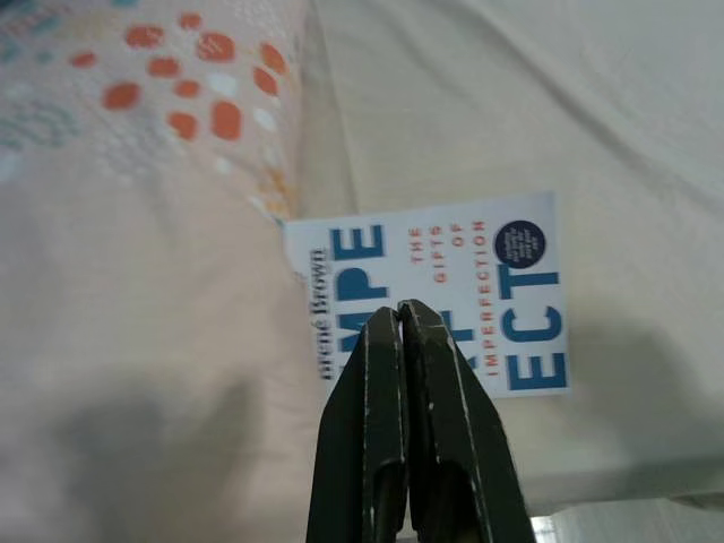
The image puts the point at (647, 355) at a depth of 34.8 centimeters.
The range from the camera to the point at (145, 67) is 36.8 centimeters.
The point at (14, 45) sits 39.4 centimeters from the camera.
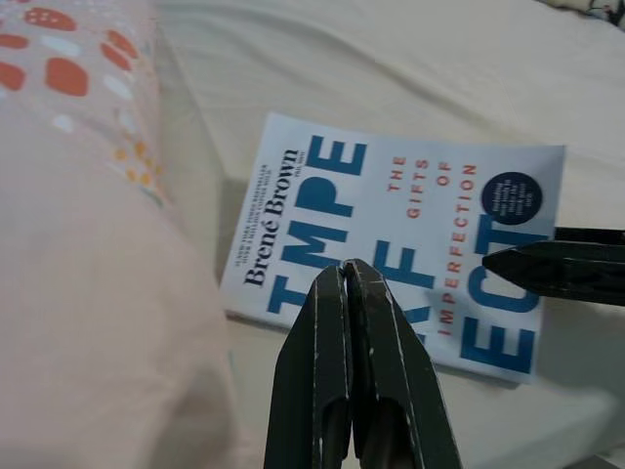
The image puts the point at (527, 97) at a depth of 46.5 centimeters.
The range from the camera to the point at (426, 366) is 7.2 centimeters.
The point at (398, 322) sits 7.8 centimeters from the camera.
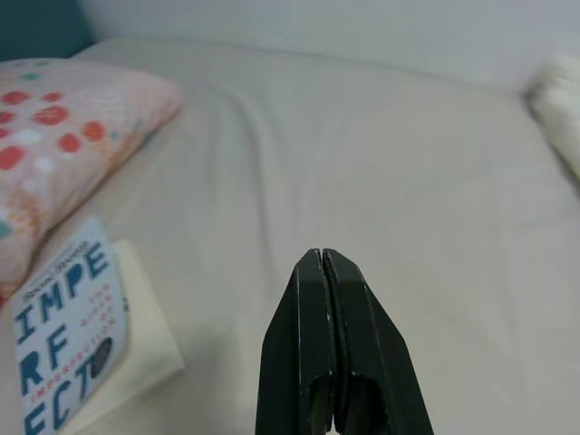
The image puts the point at (401, 225) at a depth of 51.2 centimeters.
The range from the camera to the point at (207, 224) is 50.5 centimeters.
The point at (279, 238) sits 48.5 centimeters from the camera.
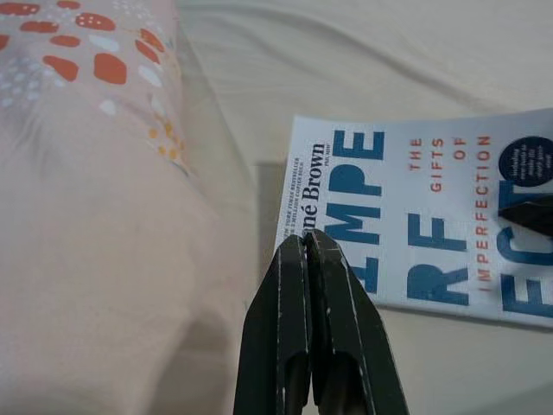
The image puts the point at (307, 238) at a depth of 10.1 centimeters.
The range from the camera to the point at (170, 79) is 32.6 centimeters.
The point at (89, 160) sits 18.3 centimeters from the camera.
